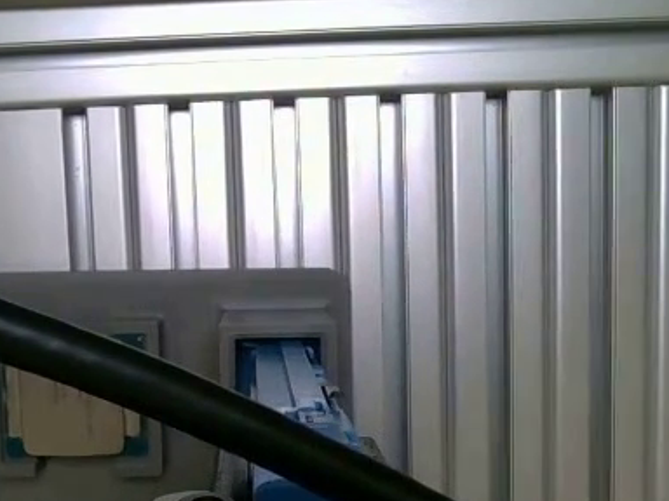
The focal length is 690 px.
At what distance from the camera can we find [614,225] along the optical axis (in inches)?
11.02

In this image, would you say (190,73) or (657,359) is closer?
(190,73)

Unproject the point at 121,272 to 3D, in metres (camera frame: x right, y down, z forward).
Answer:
(-0.080, 0.008, 0.251)

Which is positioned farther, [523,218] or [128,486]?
[523,218]

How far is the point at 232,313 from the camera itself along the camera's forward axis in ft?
0.782

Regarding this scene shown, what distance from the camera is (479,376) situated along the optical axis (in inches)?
10.75

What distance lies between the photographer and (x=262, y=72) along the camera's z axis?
0.262 metres

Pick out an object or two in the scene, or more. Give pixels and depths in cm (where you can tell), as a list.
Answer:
- disk [290,385]: 17.2 cm
- black cable [39,354]

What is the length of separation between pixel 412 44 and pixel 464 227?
0.238ft

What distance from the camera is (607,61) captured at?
27.8 centimetres

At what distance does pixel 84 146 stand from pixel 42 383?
91 mm

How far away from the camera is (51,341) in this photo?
71 mm

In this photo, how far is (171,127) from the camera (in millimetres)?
259

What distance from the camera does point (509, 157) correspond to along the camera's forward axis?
0.899 feet

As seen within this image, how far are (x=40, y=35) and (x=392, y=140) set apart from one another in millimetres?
139

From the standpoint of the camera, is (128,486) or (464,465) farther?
(464,465)

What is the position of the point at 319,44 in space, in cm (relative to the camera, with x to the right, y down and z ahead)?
(-0.6, -7.9, 26.6)

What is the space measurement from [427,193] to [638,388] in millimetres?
113
